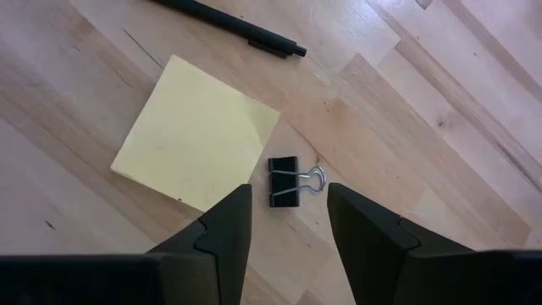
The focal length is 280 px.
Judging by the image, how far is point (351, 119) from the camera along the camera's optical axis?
211 millimetres

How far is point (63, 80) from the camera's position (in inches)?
6.42

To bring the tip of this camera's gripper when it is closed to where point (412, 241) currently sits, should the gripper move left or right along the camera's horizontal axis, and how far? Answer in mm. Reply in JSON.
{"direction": "right", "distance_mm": 22}

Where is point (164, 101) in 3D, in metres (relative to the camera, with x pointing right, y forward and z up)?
(-0.062, 0.164, 0.030)

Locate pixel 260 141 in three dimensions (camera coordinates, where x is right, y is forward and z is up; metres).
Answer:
(-0.006, 0.176, 0.006)

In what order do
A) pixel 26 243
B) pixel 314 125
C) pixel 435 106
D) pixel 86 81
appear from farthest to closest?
pixel 435 106 > pixel 314 125 > pixel 86 81 > pixel 26 243

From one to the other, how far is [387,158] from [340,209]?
0.139 metres

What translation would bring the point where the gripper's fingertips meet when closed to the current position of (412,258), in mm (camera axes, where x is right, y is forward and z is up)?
(19, -52, -4)

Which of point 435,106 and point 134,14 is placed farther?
point 435,106

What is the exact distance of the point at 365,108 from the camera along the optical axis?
0.216 meters

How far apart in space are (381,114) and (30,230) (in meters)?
0.240

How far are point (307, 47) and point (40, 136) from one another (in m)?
0.184

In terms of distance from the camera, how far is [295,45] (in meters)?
0.201

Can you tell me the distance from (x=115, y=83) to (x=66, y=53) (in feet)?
0.108

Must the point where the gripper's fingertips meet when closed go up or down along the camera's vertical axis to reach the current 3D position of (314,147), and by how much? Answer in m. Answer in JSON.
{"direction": "up", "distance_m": 0.021}

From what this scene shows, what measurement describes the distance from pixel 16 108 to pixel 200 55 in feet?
0.359

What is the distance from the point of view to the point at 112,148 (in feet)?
0.539

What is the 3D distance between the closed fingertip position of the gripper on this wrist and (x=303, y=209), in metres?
0.084

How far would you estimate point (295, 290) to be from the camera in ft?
0.587

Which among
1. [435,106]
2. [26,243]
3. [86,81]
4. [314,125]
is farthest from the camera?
[435,106]

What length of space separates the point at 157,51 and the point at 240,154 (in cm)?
8.8

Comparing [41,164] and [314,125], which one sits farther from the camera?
[314,125]

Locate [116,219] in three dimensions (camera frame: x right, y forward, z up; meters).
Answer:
(-0.089, 0.159, -0.039)

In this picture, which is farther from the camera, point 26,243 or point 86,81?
point 86,81

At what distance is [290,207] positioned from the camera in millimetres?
187

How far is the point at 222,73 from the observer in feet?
0.624

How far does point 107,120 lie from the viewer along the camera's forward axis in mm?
166
